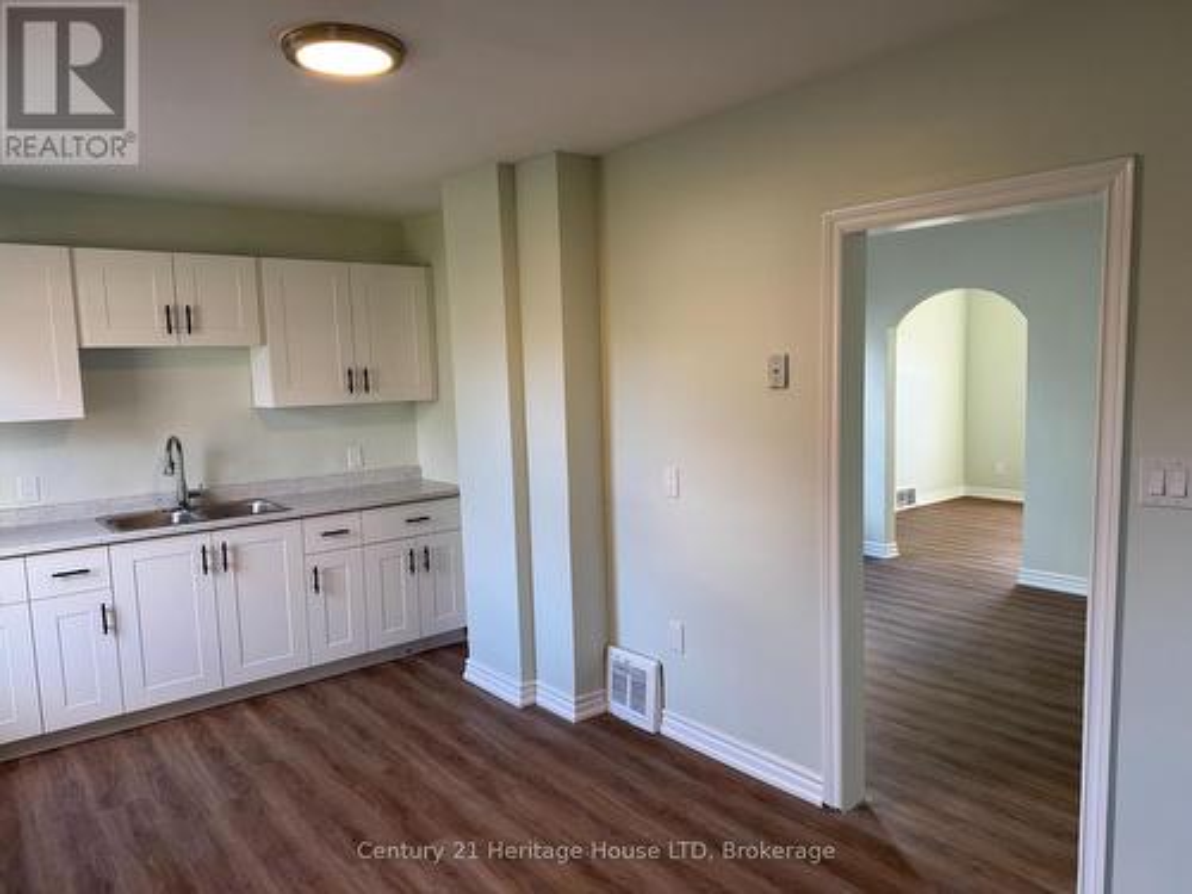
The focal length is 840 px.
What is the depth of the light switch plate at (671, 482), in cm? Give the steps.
Opposite edges: (671, 464), (673, 499)
Physical span: about 14.2 cm
Span in pixels = sqrt((673 - 671)^2 + (499 - 464)^2) = 35 px
Depth = focal length * physical span / span in pixels = 840 * 14.2 / 35 = 340.8 cm
